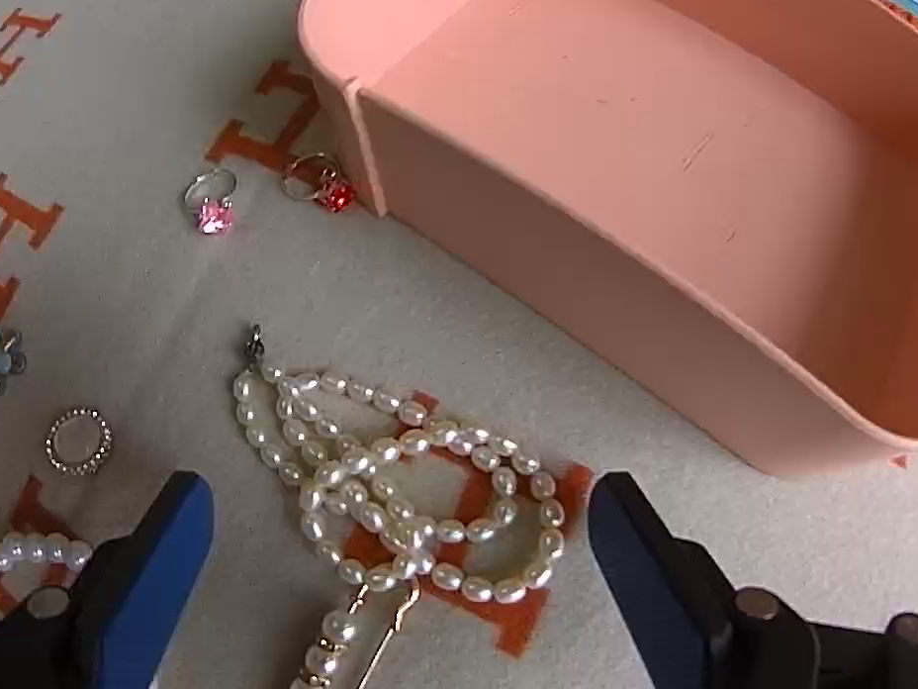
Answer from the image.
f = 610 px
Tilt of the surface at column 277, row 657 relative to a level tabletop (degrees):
0 degrees
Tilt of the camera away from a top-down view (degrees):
19 degrees
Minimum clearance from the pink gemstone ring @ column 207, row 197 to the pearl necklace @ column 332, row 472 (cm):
3.3 cm
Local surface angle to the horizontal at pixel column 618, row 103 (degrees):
1 degree
